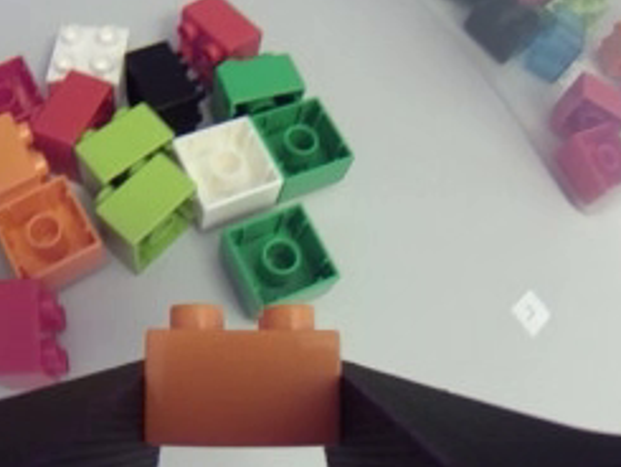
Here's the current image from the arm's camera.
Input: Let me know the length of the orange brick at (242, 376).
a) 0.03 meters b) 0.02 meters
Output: a) 0.03 meters
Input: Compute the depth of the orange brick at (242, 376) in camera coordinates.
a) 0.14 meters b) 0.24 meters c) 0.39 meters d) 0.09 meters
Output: d) 0.09 meters
